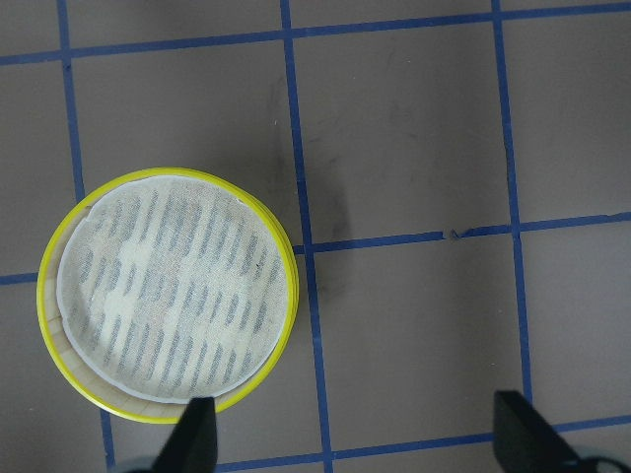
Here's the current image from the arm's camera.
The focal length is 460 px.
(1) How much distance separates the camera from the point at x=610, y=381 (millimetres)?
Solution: 534 millimetres
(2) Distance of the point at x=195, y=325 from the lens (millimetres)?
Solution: 433 millimetres
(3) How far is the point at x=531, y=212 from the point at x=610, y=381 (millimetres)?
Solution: 223 millimetres
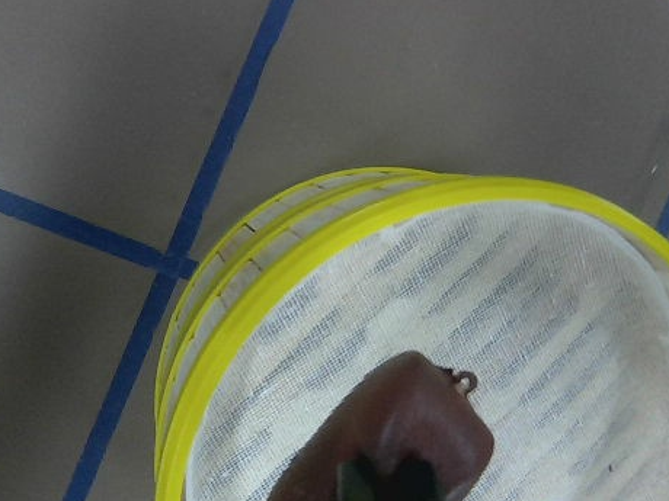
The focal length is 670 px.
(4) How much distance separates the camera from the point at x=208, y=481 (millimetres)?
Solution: 242 millimetres
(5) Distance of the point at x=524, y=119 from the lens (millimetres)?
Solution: 352 millimetres
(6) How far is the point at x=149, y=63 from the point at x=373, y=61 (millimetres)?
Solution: 105 millimetres
